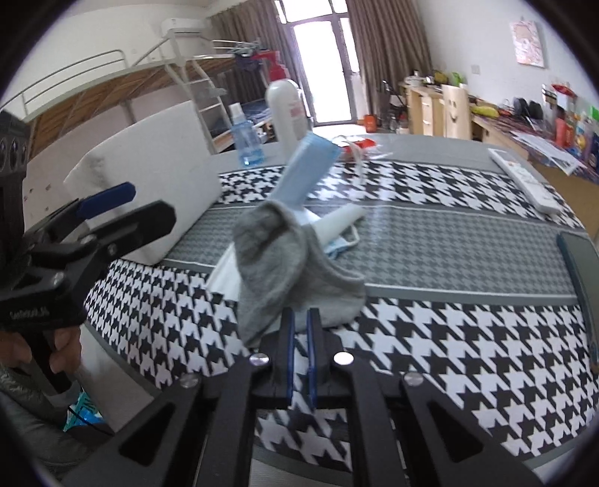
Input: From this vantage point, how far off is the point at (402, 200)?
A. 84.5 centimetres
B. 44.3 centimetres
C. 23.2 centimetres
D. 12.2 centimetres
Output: C.
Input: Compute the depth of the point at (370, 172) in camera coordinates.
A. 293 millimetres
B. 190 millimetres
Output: A.
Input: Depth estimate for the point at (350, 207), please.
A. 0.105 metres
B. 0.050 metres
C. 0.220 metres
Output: C.
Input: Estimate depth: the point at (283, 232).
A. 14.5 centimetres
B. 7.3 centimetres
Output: A.
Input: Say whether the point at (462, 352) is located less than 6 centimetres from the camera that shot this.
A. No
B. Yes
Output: A.
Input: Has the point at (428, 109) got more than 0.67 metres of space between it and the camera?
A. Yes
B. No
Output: A.
